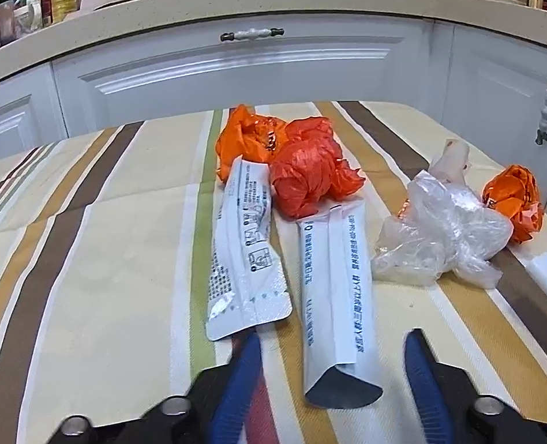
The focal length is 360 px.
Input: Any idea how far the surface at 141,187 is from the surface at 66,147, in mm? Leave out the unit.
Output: 224
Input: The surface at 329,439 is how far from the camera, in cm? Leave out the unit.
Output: 11
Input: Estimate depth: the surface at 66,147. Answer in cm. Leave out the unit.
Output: 41
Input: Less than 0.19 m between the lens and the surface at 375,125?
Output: No.
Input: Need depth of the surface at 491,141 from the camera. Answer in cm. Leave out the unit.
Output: 60
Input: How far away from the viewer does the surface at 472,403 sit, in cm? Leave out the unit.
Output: 7
